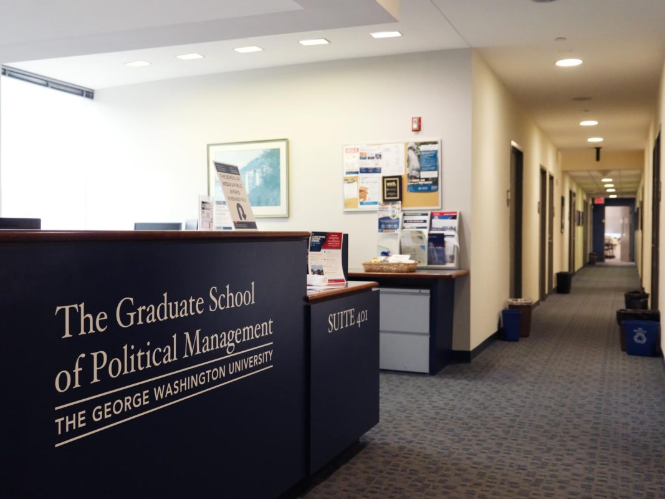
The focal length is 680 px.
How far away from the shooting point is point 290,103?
6439mm

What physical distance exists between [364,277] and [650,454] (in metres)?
2.74

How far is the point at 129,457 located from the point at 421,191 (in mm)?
4377

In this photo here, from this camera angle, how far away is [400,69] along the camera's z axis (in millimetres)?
6023

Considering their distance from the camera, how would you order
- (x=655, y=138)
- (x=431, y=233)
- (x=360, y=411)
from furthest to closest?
(x=655, y=138), (x=431, y=233), (x=360, y=411)

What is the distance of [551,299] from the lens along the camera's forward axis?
11.8 m

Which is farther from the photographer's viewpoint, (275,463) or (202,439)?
(275,463)

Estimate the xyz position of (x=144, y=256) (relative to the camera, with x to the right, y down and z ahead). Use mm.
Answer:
(-571, 20, 2069)

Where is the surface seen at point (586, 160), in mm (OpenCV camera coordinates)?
(5381, -1884, 14486)

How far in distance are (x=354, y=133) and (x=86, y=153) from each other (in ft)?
10.5

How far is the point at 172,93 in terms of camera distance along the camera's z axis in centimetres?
699

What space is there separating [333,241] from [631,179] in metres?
17.8

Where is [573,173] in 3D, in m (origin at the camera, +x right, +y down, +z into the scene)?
(5.94, -1.87, 16.82)

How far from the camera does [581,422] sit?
420cm

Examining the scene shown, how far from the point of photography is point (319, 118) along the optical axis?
249 inches

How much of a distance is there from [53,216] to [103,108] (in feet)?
4.25

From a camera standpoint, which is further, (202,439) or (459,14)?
(459,14)

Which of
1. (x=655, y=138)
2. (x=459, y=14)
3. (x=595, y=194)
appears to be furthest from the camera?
(x=595, y=194)

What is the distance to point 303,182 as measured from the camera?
21.1ft

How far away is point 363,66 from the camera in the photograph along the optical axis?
242 inches

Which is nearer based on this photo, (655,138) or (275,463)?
(275,463)

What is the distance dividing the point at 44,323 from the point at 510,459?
2.60 m

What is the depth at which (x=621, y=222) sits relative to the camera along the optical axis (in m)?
33.0
